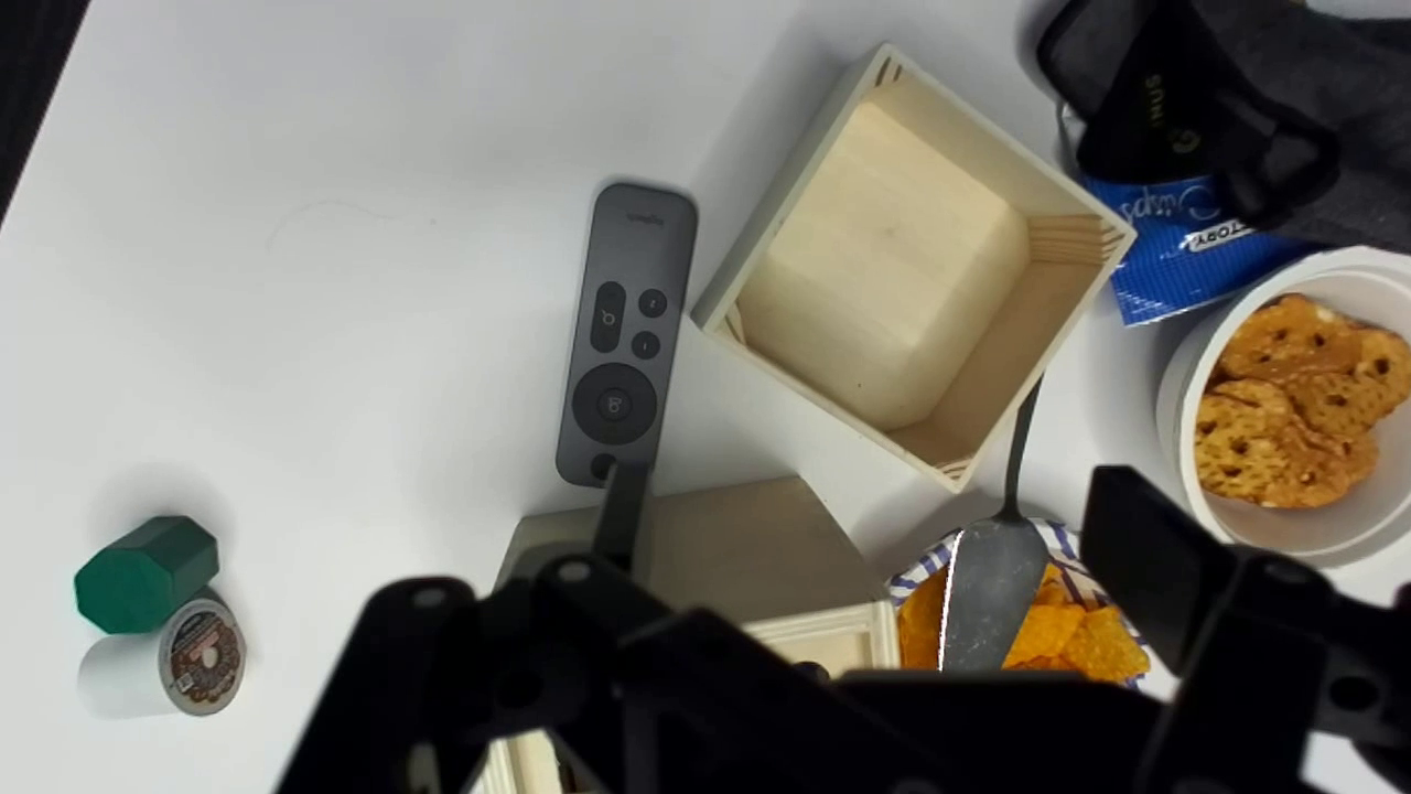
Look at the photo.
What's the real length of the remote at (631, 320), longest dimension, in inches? Roughly 5.5 in
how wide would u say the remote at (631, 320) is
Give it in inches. Roughly 1.9 in
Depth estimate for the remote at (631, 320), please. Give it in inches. Roughly 14.6 in
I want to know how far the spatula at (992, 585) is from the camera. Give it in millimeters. Roughly 380 mm
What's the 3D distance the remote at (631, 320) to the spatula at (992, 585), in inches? Roughly 8.2 in
